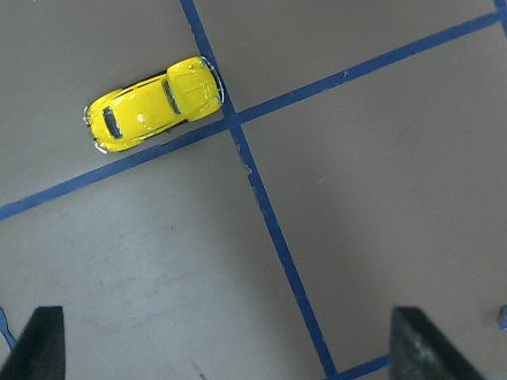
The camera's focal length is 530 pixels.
### Not the length, the width: how wide is the yellow beetle car? No need to be exact.
4 centimeters.

### In this picture, how far from the camera is the yellow beetle car? No need to be exact.
41 centimeters.

### How long is the yellow beetle car please? No need to be exact.
11 centimeters.

